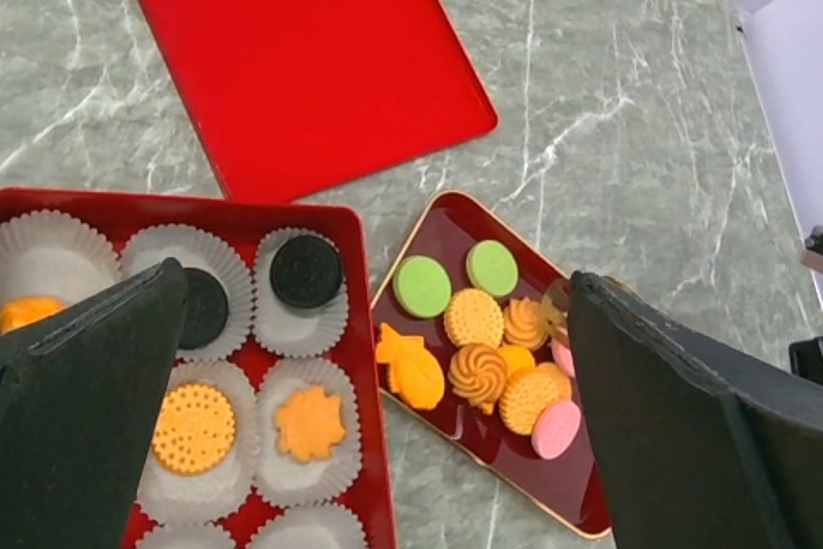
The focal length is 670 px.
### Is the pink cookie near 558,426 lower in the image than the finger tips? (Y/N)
Y.

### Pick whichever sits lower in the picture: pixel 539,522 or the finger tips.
Pixel 539,522.

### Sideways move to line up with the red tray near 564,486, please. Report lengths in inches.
right: 4.9

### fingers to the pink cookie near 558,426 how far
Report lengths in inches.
14.7

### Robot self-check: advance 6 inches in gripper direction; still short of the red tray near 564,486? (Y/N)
N.

